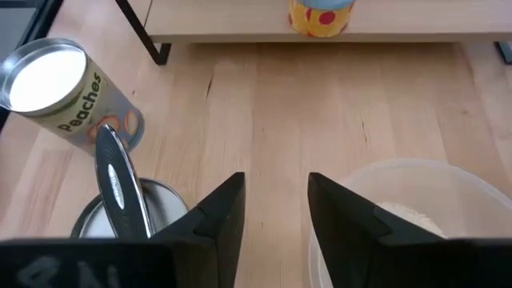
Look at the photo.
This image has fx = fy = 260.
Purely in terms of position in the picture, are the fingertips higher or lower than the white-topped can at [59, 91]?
lower
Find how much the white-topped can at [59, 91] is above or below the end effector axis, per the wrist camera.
up: 1.1 in
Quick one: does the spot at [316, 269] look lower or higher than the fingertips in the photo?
lower
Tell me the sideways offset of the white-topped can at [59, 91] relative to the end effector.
left: 6.0 in
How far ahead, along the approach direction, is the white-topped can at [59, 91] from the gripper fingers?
3.4 in
